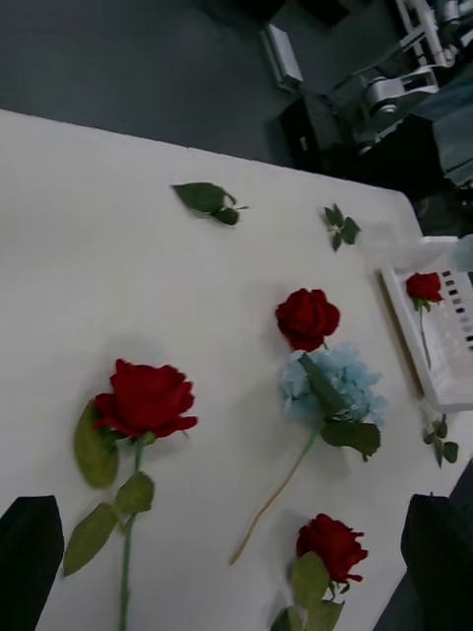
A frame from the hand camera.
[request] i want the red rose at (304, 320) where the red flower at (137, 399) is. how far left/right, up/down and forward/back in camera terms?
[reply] 18.3 cm left; 6.5 cm down; 21.7 cm back
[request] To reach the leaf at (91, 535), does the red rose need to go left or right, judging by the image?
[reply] left
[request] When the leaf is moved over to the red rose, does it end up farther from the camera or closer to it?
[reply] farther
